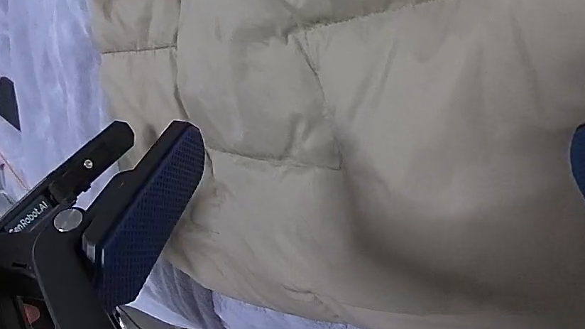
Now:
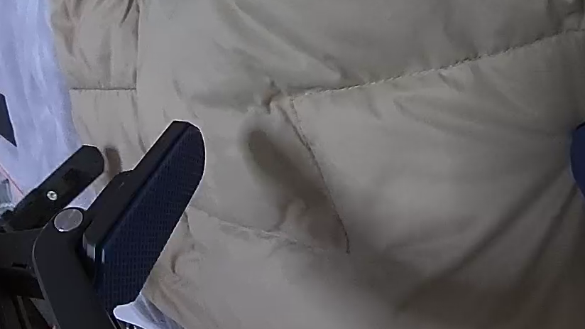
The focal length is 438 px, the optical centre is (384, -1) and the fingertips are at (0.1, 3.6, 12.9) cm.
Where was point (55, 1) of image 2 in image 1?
out of view
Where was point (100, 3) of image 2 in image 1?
out of view
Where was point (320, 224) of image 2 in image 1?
[320, 142]
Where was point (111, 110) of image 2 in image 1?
[146, 69]
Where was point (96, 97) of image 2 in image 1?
[130, 58]
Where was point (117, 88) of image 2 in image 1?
[155, 48]
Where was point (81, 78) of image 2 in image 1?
[116, 41]
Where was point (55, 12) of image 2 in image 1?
out of view
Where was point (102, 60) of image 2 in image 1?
[141, 24]
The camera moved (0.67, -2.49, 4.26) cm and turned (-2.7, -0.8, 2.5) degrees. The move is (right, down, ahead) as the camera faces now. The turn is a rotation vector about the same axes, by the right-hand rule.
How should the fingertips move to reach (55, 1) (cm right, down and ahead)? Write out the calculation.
In image 1: out of view, so can't triangulate
Estimated depth ≈ 23.3 cm
Right of the camera ≈ -22.2 cm
Down from the camera ≈ 0.1 cm
Offset = (right, down, depth) − fingertips = (-22.2, 0.1, 23.3) − (0.1, 3.6, 12.9) = (-22.3, -3.5, 10.4) cm
Would the fingertips close on that exact spot? no
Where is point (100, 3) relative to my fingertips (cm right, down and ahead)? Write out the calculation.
In image 1: out of view, so can't triangulate
Estimated depth ≈ 21.1 cm
Right of the camera ≈ -16.2 cm
Down from the camera ≈ 0.2 cm
Offset = (right, down, depth) − fingertips = (-16.2, 0.2, 21.1) − (0.1, 3.6, 12.9) = (-16.3, -3.4, 8.2) cm
Would the fingertips close on that exact spot? no
